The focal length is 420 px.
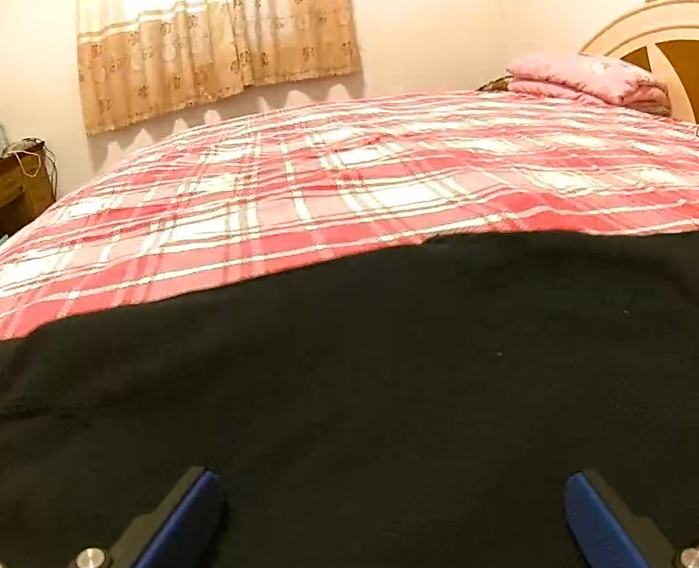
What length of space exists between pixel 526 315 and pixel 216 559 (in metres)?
0.141

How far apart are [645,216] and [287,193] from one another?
0.303m

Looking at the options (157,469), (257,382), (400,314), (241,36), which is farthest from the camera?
(241,36)

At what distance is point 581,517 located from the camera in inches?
3.06

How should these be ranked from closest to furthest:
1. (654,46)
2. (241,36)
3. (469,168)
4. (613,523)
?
(613,523) < (469,168) < (654,46) < (241,36)

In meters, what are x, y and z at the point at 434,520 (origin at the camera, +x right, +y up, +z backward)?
(0.021, -0.059, -0.090)

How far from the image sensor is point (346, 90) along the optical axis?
217.3cm

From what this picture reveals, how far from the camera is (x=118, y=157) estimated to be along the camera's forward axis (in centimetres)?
203.6

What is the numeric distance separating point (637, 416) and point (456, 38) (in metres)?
2.559

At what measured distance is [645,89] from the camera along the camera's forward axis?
3.525 feet

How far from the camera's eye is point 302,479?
10.3 centimetres

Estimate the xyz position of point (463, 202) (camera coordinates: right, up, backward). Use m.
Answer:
(0.084, 0.063, -0.299)

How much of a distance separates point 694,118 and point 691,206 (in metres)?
1.363

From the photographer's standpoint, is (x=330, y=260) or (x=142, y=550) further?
(x=330, y=260)

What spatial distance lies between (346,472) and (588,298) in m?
0.130

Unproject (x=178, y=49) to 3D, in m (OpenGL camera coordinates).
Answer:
(-0.919, 1.270, -1.815)

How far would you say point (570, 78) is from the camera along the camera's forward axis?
47.40 inches

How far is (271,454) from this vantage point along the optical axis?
0.360 ft

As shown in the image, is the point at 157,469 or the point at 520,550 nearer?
the point at 520,550

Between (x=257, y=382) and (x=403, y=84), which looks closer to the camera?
(x=257, y=382)

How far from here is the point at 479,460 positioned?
10.4 cm

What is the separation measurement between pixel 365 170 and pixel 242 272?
21.3 cm

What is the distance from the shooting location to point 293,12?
1.865 meters
